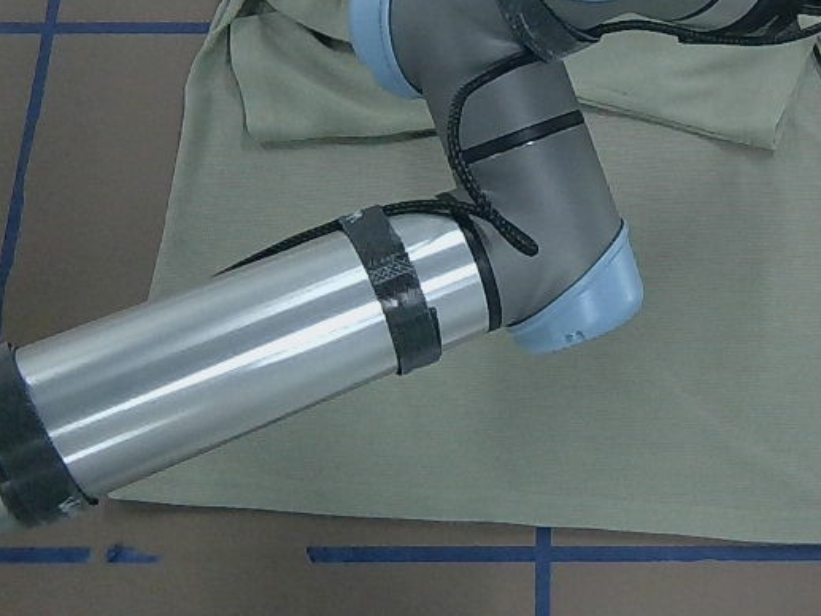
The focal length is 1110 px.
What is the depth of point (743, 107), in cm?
87.2
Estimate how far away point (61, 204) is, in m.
0.840
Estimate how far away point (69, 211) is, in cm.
83.5
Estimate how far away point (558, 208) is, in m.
0.551
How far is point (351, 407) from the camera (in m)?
0.789
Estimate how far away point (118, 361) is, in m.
0.480
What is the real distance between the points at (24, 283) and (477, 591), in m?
0.402
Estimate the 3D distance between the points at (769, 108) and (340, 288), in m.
0.457
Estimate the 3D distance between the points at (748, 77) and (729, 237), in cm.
13.5
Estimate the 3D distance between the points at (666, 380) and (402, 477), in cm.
19.6
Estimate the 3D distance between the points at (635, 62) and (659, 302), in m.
0.192
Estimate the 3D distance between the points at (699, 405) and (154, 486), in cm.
38.1
